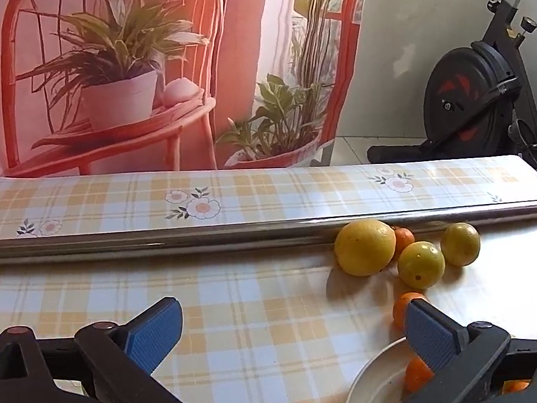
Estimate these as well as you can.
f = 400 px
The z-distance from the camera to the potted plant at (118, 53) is fifty-four centimetres.
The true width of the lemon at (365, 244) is six centimetres.
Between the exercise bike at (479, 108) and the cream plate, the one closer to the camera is the cream plate.
